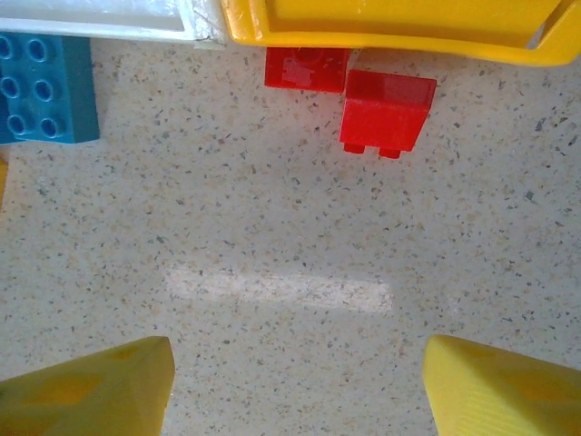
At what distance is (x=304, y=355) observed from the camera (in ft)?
0.699

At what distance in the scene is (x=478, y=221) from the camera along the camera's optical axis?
172mm

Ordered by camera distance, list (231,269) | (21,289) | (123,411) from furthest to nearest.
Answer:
(21,289), (231,269), (123,411)

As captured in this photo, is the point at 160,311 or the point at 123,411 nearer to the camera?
the point at 123,411

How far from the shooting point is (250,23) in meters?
0.121

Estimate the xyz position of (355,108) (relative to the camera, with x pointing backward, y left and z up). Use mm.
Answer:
(-136, -24, 43)

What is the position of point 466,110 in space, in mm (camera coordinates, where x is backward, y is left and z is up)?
(-157, -77, 49)

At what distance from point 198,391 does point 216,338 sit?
4.8cm

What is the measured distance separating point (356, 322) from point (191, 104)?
0.477 ft

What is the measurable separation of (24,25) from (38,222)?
0.368 feet

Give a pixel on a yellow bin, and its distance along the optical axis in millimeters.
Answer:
[390, 26], 120 millimeters

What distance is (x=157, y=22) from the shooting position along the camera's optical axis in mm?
130

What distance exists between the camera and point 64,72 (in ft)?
0.510

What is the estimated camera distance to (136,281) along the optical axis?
0.211 meters

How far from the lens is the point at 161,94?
0.172 m

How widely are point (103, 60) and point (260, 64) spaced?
7.8cm

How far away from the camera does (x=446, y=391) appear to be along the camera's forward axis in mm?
80

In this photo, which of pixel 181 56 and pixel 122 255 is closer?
pixel 181 56
